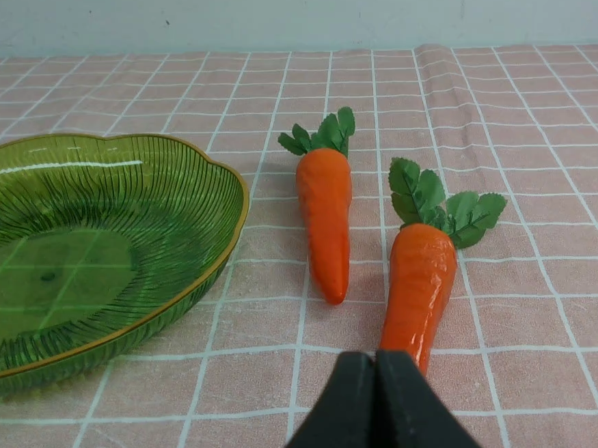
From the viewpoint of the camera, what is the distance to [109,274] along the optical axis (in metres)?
0.391

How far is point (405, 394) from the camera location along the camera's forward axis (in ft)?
0.308

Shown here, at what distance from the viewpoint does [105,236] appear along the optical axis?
426 mm

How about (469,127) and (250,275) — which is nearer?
(250,275)

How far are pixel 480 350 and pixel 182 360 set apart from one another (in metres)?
0.154

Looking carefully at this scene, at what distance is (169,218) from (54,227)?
7.7 centimetres

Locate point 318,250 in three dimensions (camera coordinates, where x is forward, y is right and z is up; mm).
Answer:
(359, 11, -15)

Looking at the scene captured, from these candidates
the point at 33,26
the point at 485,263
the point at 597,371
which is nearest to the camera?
the point at 597,371

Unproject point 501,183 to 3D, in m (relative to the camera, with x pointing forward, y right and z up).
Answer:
(0.455, 0.152, 0.031)

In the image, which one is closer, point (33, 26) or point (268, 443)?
point (268, 443)

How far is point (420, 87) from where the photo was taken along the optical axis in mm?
624

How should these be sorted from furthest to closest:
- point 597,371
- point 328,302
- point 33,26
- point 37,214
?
point 33,26, point 37,214, point 328,302, point 597,371

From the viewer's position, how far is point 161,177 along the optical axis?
1.501 feet

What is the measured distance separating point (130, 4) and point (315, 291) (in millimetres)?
511

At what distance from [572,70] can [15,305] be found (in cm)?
56.9

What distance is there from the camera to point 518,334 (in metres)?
0.319

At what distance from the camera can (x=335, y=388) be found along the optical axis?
0.098 m

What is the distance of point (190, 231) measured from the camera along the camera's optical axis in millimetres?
419

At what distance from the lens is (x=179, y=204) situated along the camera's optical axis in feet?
1.453

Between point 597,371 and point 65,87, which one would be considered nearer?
point 597,371

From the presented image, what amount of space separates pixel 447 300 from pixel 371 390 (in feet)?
0.779

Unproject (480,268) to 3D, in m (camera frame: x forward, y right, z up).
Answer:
(0.370, 0.110, -0.027)

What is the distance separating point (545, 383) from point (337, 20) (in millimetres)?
541
